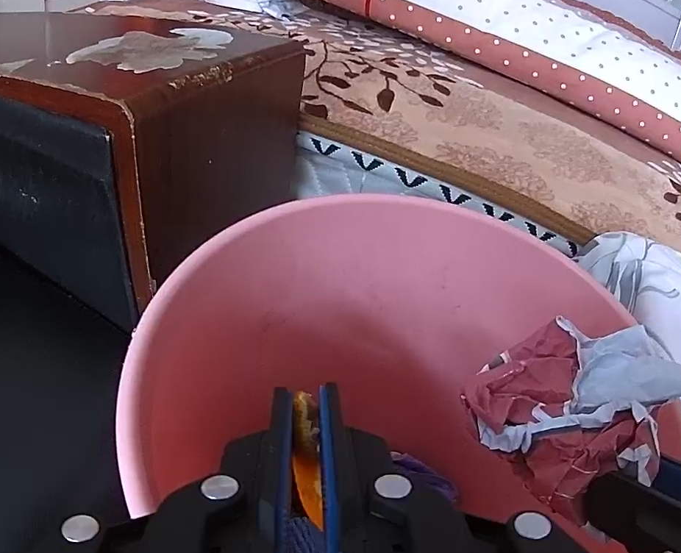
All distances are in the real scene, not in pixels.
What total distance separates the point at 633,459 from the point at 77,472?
0.29 meters

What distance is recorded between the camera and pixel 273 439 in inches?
3.71

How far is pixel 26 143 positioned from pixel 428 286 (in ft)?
0.86

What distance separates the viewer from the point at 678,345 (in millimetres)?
232

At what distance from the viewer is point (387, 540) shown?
0.07m

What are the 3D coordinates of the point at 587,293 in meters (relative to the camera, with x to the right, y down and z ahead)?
(0.125, 0.008, 0.204)

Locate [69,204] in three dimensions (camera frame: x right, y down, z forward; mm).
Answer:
(-168, -46, 244)

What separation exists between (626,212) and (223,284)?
35.0 cm

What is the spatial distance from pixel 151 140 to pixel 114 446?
0.20 m

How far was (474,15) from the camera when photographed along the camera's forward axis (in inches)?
18.62

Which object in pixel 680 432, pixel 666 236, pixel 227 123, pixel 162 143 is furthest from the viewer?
pixel 666 236

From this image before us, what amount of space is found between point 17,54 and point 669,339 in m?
0.49

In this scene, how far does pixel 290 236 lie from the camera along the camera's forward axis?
8.06 inches

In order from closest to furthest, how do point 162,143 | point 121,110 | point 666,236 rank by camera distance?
point 121,110 < point 162,143 < point 666,236

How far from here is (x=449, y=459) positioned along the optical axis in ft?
0.97

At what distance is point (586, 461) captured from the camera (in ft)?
0.38

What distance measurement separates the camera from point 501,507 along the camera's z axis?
0.26 meters

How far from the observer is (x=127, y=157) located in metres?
0.20

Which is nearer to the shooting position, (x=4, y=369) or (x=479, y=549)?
(x=479, y=549)

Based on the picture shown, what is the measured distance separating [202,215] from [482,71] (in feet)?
1.35

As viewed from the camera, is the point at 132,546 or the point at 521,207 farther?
the point at 521,207

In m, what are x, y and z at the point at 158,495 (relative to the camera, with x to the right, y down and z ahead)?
(-0.048, 0.059, 0.104)

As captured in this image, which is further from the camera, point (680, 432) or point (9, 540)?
point (9, 540)
